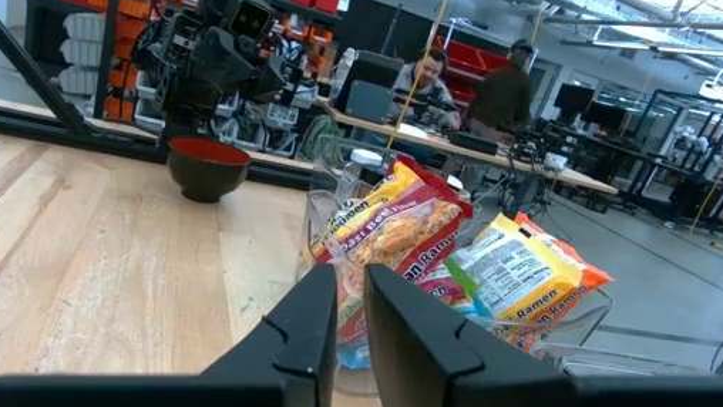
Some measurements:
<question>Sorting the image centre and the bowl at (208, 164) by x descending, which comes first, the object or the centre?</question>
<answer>the centre</answer>
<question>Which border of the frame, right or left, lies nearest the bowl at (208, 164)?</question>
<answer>left</answer>
